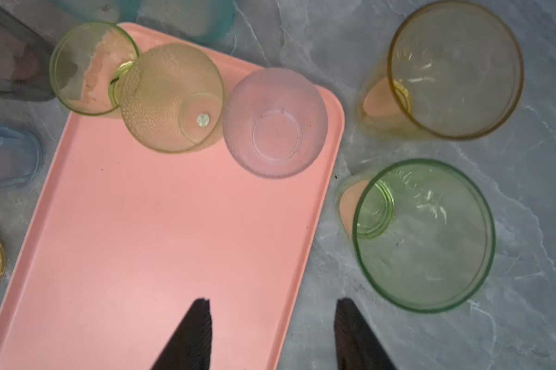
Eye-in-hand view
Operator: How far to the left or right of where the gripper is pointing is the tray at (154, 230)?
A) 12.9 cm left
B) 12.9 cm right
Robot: A
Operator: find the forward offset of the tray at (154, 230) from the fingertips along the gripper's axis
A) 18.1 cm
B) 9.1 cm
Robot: A
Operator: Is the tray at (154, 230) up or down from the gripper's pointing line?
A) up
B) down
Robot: B
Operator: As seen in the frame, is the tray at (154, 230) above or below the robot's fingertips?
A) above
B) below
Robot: A
